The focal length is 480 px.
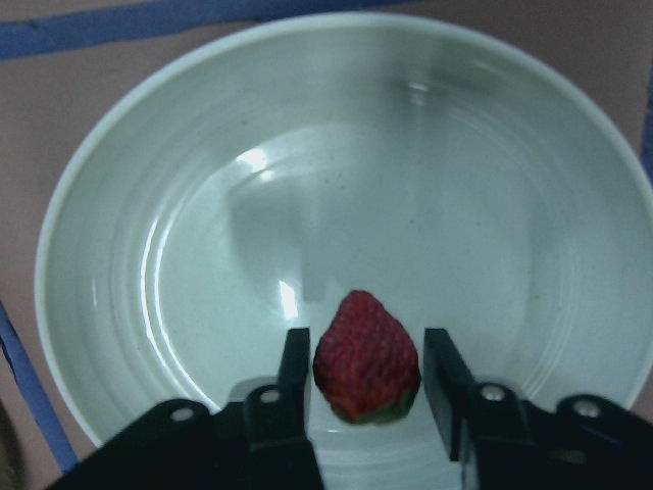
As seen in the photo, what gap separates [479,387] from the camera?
115mm

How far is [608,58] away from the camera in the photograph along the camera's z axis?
141 millimetres

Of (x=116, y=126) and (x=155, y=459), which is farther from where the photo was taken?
(x=116, y=126)

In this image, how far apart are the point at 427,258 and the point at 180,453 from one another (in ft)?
0.32

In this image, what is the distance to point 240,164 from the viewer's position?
144mm

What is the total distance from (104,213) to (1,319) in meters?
0.07

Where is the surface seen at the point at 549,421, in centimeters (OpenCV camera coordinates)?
(4.9, 4.1, 10.9)

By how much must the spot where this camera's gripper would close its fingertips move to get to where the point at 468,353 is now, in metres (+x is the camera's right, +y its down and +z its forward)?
(0.038, 0.002, 0.018)

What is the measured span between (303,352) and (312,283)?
0.107ft

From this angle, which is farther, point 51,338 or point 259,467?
point 51,338

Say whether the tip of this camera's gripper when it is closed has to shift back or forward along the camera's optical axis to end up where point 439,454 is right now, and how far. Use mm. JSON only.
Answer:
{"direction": "forward", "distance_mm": 36}

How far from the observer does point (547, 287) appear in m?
0.16

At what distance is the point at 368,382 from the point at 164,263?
3.02 inches

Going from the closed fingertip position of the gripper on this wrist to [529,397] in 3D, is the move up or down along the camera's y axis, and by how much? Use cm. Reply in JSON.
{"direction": "down", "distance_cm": 2.0}

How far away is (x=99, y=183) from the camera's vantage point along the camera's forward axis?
5.38 inches

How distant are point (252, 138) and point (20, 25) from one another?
7.3 centimetres

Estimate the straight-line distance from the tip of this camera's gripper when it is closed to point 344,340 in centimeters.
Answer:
2.5

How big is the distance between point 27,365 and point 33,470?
5.9cm

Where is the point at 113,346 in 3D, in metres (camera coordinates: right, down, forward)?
(-0.077, 0.036, 0.165)

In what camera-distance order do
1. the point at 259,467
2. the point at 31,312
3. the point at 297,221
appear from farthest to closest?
the point at 31,312
the point at 297,221
the point at 259,467

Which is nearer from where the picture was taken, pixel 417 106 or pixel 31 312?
pixel 417 106

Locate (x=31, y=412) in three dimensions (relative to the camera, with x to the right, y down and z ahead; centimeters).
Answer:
(-12.5, 7.0, 19.6)

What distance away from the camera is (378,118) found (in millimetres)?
138

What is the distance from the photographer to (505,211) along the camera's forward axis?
0.15 meters

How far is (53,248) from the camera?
143mm

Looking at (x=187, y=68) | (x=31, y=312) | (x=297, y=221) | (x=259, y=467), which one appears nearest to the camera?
(x=259, y=467)

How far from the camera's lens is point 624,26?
13.8cm
